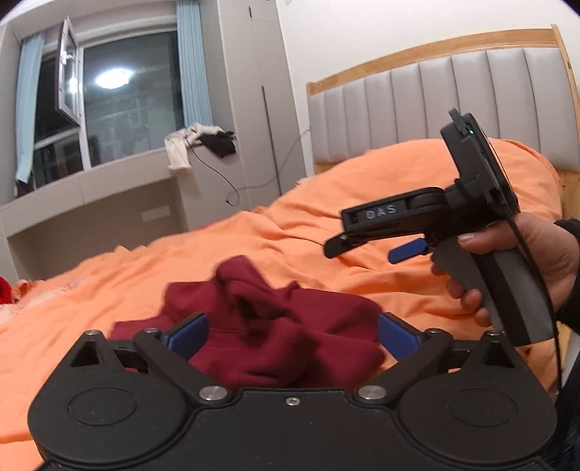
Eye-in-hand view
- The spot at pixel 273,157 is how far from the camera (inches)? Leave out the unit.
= 78.8
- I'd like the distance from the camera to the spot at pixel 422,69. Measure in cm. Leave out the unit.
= 86.2
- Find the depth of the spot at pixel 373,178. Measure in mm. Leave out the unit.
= 601
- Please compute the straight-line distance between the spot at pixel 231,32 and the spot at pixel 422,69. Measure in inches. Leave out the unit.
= 62.4
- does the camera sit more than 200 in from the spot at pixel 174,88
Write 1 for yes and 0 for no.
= 0
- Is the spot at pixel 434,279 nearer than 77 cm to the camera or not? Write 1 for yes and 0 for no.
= 1
